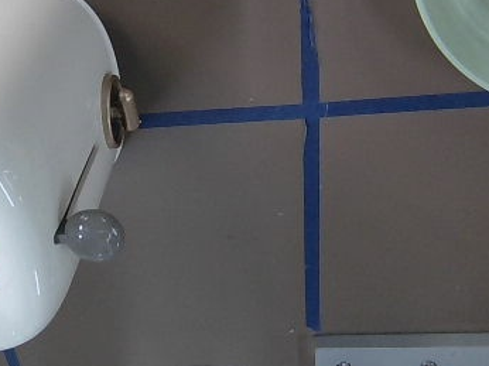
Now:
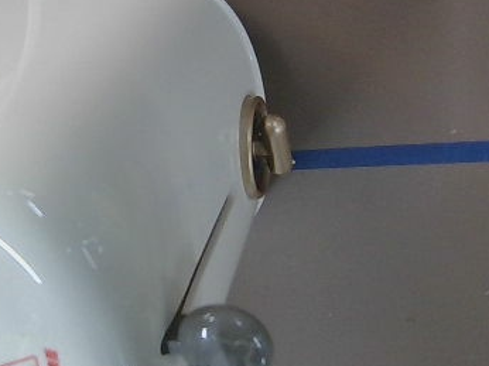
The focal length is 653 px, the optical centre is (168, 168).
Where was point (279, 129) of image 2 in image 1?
[129, 98]
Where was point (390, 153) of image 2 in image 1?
[210, 115]
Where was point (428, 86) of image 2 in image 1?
[233, 68]
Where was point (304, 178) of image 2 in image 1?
[149, 134]
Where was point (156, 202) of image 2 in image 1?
[46, 148]
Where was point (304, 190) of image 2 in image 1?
[150, 143]
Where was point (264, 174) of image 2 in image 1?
[120, 131]
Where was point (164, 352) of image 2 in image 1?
[56, 242]
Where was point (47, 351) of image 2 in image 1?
out of view
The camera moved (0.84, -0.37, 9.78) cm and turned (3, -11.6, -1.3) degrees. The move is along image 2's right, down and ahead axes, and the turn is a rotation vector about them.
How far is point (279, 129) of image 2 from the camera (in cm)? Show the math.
In image 1: (129, 98)
Lens distortion: small
Without the rotation = (129, 98) rotated by (-3, 11.6, 1.3) degrees = (263, 133)
Parallax in x = 263 − 279 = -16 px
Pixels from centre = 263 − 168 = 95 px
Depth = (focal length × move right − pixels from centre × move ahead) ÷ parallax = (653 × 0.84 − 95 × 9.78) ÷ (-16) = (548.52 − 929.1) ÷ (-16) = -380.58 ÷ (-16) = 23.8 cm
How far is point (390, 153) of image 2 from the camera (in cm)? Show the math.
In image 1: (210, 115)
Lens distortion: small
Without the rotation = (210, 115) rotated by (-3, 11.6, 1.3) degrees = (347, 151)
Parallax in x = 347 − 390 = -43 px
Pixels from centre = 347 − 168 = 179 px
Depth = (focal length × move right − pixels from centre × move ahead) ÷ parallax = (653 × 0.84 − 179 × 9.78) ÷ (-43) = (548.52 − 1750.62) ÷ (-43) = -1202.1 ÷ (-43) = 28.0 cm
